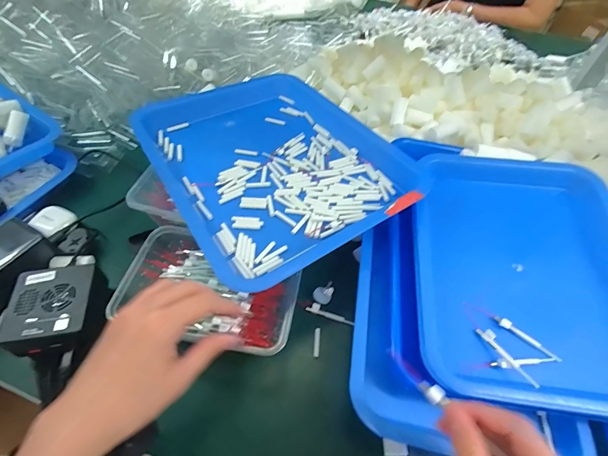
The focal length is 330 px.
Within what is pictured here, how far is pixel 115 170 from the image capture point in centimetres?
50.7

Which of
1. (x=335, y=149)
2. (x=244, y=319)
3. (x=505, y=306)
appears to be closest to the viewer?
(x=244, y=319)

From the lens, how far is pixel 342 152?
451 millimetres

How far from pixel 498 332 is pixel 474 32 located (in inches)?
29.67

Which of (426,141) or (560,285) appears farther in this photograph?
(426,141)

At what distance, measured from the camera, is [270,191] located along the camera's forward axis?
15.81 inches

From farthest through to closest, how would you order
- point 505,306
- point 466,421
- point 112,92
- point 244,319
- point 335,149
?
point 112,92 → point 335,149 → point 505,306 → point 244,319 → point 466,421

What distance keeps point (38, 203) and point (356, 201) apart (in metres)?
0.405

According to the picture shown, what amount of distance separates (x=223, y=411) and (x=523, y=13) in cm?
128.0

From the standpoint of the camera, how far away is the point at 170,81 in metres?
0.567

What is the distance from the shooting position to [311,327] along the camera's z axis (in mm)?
372

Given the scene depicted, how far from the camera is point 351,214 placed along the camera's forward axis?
38.0 centimetres

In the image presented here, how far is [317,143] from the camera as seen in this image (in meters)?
0.459

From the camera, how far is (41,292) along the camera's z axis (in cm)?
32.7

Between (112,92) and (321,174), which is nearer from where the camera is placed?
(321,174)

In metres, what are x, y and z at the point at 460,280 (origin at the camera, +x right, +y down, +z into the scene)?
(0.174, 0.058, 0.369)

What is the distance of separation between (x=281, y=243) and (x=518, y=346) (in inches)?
9.92

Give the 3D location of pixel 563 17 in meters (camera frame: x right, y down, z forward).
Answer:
(1.608, -1.302, 2.055)

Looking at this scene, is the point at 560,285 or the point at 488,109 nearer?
the point at 560,285

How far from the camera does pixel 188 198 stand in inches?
15.23

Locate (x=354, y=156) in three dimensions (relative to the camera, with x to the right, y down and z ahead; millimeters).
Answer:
(67, -95, 440)

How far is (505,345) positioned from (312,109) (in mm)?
397

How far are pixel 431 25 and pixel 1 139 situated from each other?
855 mm
